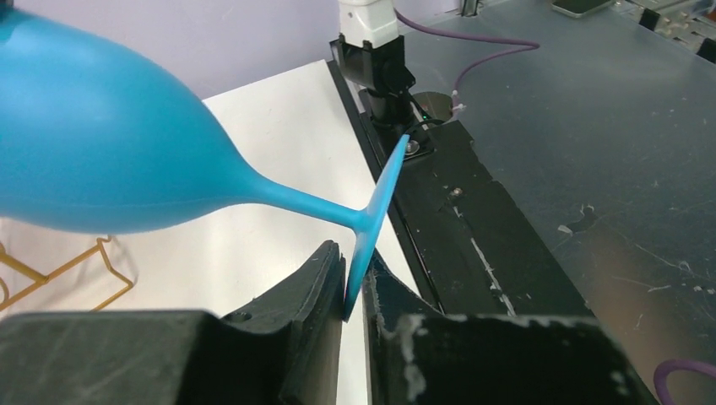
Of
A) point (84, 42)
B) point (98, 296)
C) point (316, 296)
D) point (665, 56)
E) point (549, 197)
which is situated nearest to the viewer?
point (316, 296)

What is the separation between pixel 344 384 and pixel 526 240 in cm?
25.1

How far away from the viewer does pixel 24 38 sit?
11.7cm

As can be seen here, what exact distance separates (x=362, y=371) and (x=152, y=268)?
1.076ft

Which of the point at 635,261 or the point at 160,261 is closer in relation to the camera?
the point at 635,261

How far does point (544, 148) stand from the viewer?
0.491m

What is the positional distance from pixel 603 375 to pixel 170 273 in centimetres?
53.9

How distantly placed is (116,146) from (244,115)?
60.3 cm

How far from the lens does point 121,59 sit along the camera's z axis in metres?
0.129

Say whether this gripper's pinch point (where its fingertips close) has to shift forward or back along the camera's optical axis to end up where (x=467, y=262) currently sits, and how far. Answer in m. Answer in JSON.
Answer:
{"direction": "forward", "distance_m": 0.260}

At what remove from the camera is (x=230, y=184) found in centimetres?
14.2

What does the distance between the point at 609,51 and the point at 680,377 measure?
0.510 m

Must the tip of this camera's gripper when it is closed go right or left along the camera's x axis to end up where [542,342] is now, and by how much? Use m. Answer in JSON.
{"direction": "right", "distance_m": 0.021}

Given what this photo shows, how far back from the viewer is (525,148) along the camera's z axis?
499mm

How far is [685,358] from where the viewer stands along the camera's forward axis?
314 mm

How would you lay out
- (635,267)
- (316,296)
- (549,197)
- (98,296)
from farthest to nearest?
(98,296), (549,197), (635,267), (316,296)

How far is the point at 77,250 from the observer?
0.549m

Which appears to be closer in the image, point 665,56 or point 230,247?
point 230,247

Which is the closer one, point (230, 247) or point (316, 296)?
point (316, 296)

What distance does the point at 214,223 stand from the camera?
0.528 m

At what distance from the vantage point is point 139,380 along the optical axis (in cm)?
3.1

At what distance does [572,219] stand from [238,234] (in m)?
0.421

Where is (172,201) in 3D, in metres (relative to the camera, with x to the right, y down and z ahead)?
(-0.070, -0.002, 0.134)

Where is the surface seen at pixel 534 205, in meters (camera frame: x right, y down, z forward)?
(0.206, -0.001, 0.438)

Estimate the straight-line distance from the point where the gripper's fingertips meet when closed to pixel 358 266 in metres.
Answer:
0.030

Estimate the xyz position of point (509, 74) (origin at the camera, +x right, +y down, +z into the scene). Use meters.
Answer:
(0.244, -0.220, 0.605)

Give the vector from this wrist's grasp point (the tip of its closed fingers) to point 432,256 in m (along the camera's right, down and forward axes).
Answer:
(0.085, 0.041, 0.274)
